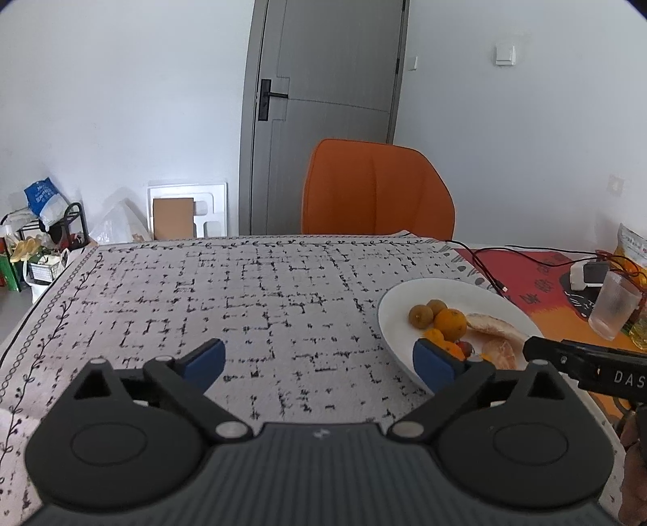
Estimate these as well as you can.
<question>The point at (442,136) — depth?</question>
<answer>approx. 1.218 m</answer>
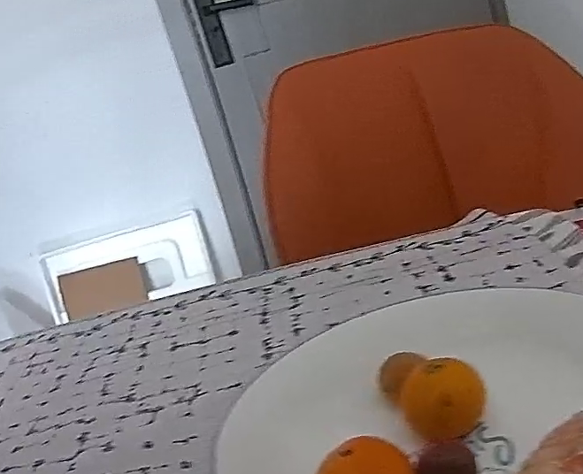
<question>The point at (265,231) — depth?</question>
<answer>approx. 1.775 m</answer>
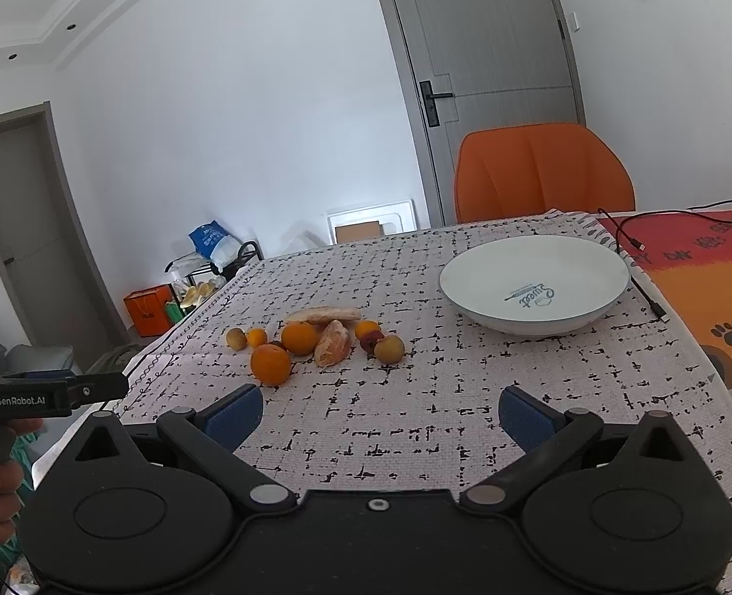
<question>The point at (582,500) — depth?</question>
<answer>approx. 0.048 m</answer>
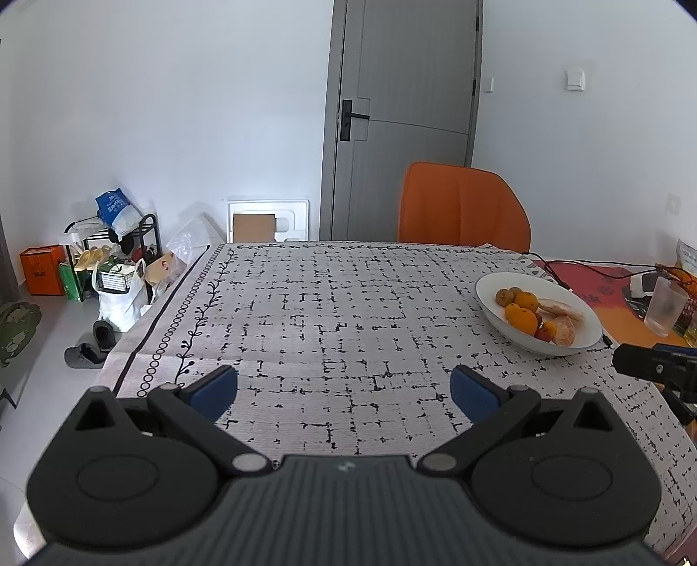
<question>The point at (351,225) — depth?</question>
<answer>approx. 1.856 m</answer>
